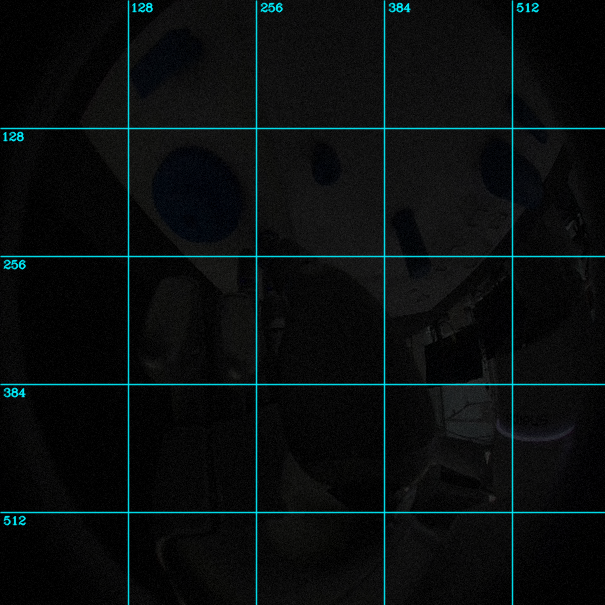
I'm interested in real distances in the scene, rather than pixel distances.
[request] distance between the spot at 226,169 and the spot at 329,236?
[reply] 3.1 in
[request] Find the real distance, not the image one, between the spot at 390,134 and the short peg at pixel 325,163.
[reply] 1.5 in
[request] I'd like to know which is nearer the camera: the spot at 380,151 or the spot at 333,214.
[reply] the spot at 380,151
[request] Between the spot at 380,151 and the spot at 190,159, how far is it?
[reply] 3.9 in
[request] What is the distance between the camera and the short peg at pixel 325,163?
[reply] 2.5 in
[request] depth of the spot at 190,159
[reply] 2.6 in
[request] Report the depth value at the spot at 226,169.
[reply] 3.2 in
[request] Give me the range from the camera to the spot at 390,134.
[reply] 2.4 in
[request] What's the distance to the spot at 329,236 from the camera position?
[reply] 4.8 in
